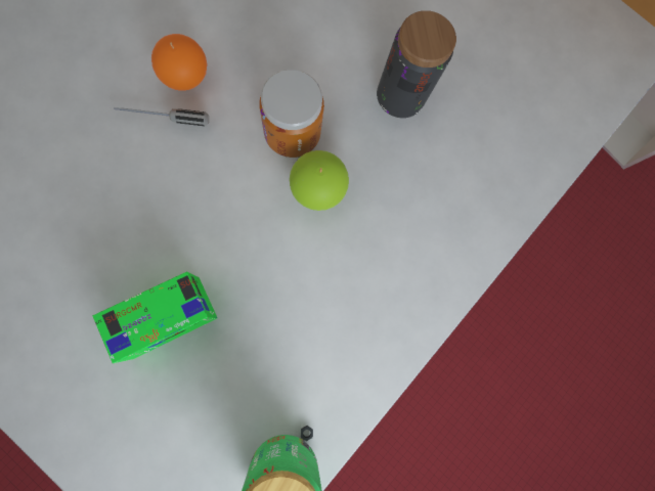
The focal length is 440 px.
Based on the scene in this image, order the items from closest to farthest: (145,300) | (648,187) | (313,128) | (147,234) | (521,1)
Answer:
(145,300), (313,128), (147,234), (521,1), (648,187)

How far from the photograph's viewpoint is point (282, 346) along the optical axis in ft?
2.002

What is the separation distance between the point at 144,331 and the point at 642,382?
1.574m

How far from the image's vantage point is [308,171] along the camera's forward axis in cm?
57.9

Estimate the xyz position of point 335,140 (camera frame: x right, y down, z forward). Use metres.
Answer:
(0.012, -0.157, 0.668)

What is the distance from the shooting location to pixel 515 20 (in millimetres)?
725

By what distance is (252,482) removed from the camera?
0.452 meters

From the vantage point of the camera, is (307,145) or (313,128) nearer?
(313,128)

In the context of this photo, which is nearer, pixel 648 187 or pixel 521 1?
pixel 521 1

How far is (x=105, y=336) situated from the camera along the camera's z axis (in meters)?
0.527

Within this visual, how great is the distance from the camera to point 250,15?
0.694 m

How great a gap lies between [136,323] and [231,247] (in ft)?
0.533

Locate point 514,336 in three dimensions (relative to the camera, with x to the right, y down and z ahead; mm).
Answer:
(604, 293, 1439)

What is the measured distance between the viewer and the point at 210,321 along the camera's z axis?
1.986ft

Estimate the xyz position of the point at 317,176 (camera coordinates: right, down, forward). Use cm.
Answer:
(-1.3, -9.0, 57.7)

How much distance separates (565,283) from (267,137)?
1.258 meters

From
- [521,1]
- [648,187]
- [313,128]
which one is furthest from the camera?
[648,187]

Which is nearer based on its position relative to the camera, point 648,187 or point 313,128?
point 313,128

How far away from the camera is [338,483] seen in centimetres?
132.5

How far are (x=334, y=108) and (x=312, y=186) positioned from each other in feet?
0.546

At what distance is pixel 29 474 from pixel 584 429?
1.671 m

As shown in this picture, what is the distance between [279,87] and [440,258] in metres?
0.325

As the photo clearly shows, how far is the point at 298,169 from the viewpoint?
1.926ft
